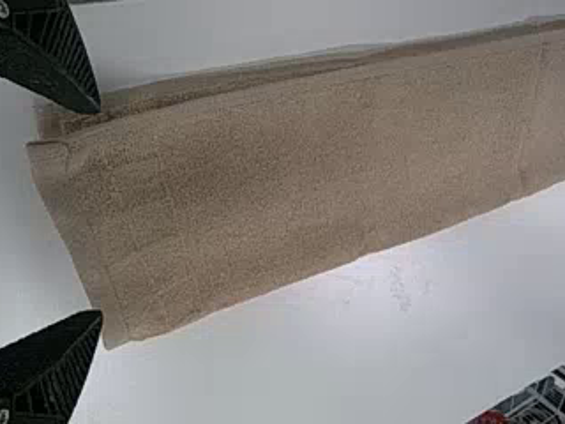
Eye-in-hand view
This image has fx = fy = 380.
Prompt: How far do you reckon the spot at pixel (253, 378) is from the spot at pixel (272, 191)? Answer in mm. Number only.
Response: 188

Prompt: Is the spot at pixel (512, 327) more distant from the camera than 300 millimetres?
Response: Yes

Prompt: So how far away from us is the spot at pixel (474, 230) in this picture? Answer in mm. Number only.
Response: 426

Prompt: Estimate the camera's range to the spot at pixel (535, 207). Answer in mm. Number only.
Response: 464

Prompt: What distance is the spot at pixel (253, 378) from the camera at? Answer in mm. Number only.
Response: 355

Prompt: Give me the range from the camera to the spot at pixel (189, 62). Answer in mm. Number only.
Response: 231

